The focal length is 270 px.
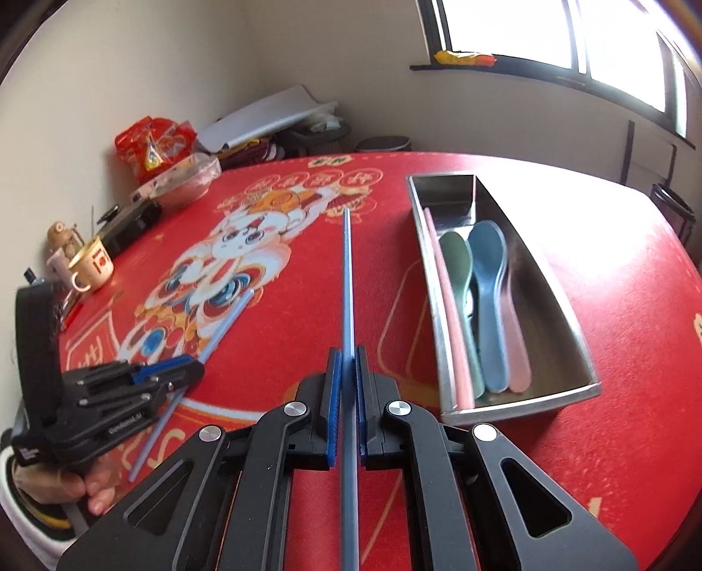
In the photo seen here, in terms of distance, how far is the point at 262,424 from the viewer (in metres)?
0.07

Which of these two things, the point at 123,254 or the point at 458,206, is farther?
the point at 123,254

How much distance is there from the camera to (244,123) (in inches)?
35.58

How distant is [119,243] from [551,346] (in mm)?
801

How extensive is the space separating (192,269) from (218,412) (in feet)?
0.76

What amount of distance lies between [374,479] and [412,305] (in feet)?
0.45

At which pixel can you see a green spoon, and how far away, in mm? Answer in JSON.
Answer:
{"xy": [456, 263], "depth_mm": 211}

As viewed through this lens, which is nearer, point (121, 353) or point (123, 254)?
point (121, 353)

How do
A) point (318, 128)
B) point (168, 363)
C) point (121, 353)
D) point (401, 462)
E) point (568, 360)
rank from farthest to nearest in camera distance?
point (318, 128), point (121, 353), point (168, 363), point (568, 360), point (401, 462)

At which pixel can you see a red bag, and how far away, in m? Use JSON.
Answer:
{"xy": [151, 145], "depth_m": 0.589}

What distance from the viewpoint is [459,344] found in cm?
15.1

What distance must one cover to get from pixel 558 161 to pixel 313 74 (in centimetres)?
119.4

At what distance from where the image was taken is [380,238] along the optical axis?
290mm

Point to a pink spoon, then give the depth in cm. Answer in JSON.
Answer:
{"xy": [518, 351], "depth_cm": 14.4}

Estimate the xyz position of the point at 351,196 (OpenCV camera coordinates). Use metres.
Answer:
(0.008, -0.138, 0.377)

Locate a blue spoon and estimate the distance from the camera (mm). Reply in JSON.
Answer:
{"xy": [487, 281], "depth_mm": 183}

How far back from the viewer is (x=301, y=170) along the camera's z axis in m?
0.52

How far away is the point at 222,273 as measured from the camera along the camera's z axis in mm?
308

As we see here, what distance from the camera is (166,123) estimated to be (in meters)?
0.65

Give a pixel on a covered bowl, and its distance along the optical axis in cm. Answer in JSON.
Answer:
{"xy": [184, 180], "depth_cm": 54.2}

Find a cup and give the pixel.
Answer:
(94,268)

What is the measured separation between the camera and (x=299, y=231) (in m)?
0.34

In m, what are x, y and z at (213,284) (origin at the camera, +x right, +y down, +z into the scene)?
(-0.156, -0.009, 0.294)
